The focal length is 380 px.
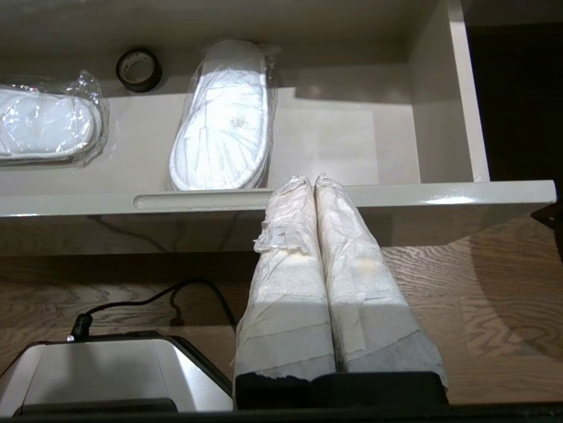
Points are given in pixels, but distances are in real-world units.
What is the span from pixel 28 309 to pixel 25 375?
0.327 meters

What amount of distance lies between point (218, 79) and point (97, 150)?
201 millimetres

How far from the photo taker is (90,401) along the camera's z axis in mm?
596

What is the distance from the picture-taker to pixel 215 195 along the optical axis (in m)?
0.307

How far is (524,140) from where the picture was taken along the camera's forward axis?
91.9 centimetres

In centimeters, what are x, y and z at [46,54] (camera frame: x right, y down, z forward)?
(-35.8, -23.9, 57.6)

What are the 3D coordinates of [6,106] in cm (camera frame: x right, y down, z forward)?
(-37.8, -14.4, 52.0)

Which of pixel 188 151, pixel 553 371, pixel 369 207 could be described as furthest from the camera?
pixel 553 371

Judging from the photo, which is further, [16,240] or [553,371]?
[553,371]

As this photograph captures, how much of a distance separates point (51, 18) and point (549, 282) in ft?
3.427

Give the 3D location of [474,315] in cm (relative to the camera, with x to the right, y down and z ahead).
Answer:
(42.2, 22.6, 82.8)

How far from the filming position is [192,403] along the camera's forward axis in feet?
1.949

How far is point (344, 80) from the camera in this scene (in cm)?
55.4

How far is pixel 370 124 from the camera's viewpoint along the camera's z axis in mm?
534

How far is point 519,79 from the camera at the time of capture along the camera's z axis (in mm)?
953

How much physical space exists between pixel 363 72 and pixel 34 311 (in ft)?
2.904

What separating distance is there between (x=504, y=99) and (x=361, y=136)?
633 millimetres

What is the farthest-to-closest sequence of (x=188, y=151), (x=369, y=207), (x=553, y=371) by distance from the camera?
(x=553, y=371)
(x=188, y=151)
(x=369, y=207)

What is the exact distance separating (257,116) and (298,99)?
0.101 meters

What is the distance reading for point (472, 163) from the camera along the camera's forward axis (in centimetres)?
35.8

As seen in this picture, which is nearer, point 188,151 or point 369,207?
point 369,207

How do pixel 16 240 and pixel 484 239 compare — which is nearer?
pixel 16 240

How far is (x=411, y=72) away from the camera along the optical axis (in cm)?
53.6
